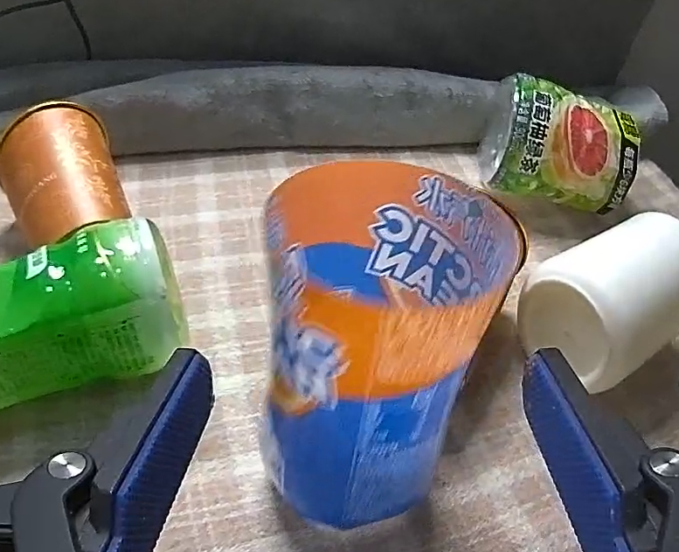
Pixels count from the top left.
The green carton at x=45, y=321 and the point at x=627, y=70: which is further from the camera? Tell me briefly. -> I think the point at x=627, y=70.
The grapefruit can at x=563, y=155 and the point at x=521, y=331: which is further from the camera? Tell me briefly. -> I think the grapefruit can at x=563, y=155.
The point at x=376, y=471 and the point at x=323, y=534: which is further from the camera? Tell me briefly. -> I think the point at x=323, y=534.
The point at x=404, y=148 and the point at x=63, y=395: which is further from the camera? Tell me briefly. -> I think the point at x=404, y=148.
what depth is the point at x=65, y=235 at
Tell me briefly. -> Estimated at 0.218 m.
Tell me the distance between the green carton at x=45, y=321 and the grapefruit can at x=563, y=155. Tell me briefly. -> They're about 0.301 m apart.
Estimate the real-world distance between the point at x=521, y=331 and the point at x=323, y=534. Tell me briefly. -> I'd say 0.141 m.
